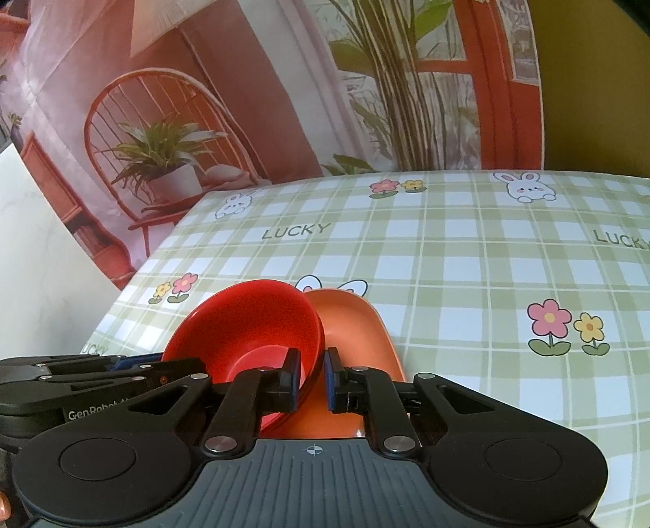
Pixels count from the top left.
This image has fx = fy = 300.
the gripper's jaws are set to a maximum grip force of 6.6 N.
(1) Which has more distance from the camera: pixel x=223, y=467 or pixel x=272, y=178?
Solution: Pixel x=272, y=178 is farther.
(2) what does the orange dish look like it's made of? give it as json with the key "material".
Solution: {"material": "plastic"}
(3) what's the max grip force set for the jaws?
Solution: 6.6 N
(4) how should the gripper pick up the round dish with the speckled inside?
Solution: pinch it gently by the rim
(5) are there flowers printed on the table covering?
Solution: yes, there are pink and yellow flowers printed on it.
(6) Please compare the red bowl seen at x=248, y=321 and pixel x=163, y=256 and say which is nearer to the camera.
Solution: The red bowl seen at x=248, y=321 is nearer.
